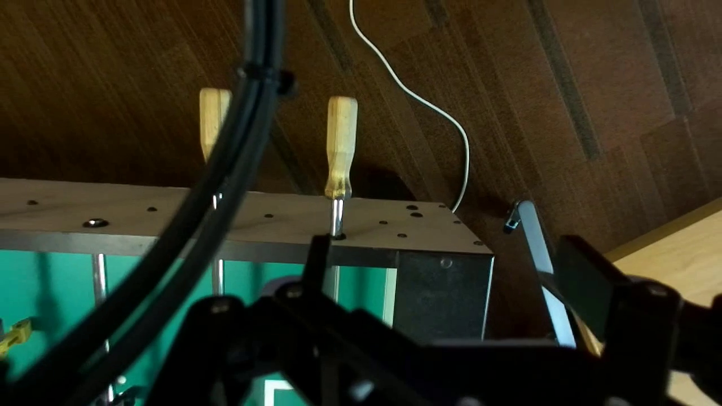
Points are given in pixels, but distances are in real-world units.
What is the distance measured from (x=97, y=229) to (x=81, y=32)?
3.447 feet

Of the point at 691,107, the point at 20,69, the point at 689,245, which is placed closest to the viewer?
the point at 689,245

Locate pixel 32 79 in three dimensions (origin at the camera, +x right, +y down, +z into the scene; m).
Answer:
(-1.005, -0.376, 1.255)

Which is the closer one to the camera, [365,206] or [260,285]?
[260,285]

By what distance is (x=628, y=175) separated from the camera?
143.4cm

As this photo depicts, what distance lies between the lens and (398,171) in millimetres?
1392

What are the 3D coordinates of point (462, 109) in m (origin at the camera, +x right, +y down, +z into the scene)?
(0.322, -0.309, 1.358)

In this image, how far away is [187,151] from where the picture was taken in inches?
52.46

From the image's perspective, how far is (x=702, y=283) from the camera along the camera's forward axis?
63.1 cm

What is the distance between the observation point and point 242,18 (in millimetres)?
1261

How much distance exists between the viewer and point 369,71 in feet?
4.312

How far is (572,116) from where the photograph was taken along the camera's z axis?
1.380 meters

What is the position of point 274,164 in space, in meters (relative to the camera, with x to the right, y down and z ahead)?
(-0.295, -0.130, 1.360)

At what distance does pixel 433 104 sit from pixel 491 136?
8.81 inches

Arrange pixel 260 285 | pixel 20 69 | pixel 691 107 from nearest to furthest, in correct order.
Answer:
1. pixel 260 285
2. pixel 20 69
3. pixel 691 107

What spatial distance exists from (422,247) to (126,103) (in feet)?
3.864

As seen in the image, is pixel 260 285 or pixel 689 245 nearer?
pixel 260 285

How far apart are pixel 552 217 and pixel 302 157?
0.893 meters

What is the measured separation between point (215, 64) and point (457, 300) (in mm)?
1106

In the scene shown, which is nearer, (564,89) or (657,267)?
(657,267)

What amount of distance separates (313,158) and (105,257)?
874 mm

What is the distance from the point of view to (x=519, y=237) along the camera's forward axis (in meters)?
1.466

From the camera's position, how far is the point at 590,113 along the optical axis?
1.380 metres
